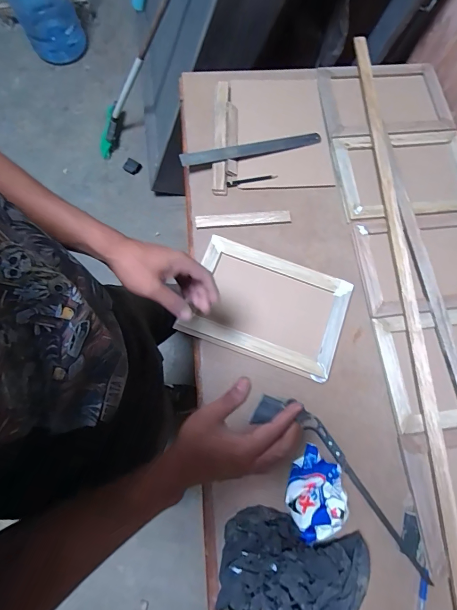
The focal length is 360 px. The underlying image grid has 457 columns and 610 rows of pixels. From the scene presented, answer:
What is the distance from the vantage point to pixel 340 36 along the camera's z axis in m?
1.01

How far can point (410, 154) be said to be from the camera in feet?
2.59

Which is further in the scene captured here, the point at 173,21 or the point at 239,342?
the point at 173,21

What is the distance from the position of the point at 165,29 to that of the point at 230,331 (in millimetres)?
1444

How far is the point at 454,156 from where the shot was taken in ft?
2.55

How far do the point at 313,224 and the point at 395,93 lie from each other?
1.401ft

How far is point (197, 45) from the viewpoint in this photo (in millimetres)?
1368

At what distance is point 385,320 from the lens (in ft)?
2.20

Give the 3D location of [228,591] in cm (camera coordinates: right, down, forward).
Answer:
(0.1, 41.4, 54.2)

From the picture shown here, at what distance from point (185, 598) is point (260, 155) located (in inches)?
53.88

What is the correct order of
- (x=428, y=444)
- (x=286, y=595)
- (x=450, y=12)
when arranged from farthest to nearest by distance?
(x=450, y=12), (x=428, y=444), (x=286, y=595)

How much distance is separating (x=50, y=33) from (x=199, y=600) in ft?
8.13

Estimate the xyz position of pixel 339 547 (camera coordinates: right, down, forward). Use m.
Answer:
(0.175, 0.377, 0.572)

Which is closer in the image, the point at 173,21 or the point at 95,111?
the point at 173,21

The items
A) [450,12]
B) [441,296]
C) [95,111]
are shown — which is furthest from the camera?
[95,111]

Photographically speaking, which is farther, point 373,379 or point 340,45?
point 340,45

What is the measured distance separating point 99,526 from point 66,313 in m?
0.22

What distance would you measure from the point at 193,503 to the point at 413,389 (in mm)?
973

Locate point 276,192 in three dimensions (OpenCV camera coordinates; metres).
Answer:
(0.106, -0.246, 0.760)

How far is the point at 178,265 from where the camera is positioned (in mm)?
462

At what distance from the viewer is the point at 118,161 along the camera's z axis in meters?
1.63

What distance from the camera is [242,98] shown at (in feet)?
2.67

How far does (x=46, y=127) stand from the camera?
5.762 feet
